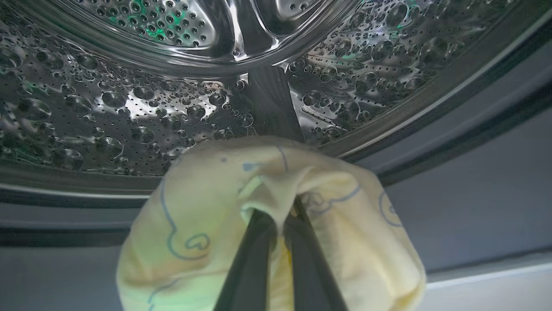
pixel x=338, y=14 range from camera: 267 millimetres
pixel x=340, y=10 camera depth: 264 millimetres
pixel x=338, y=23 camera distance: 270 millimetres
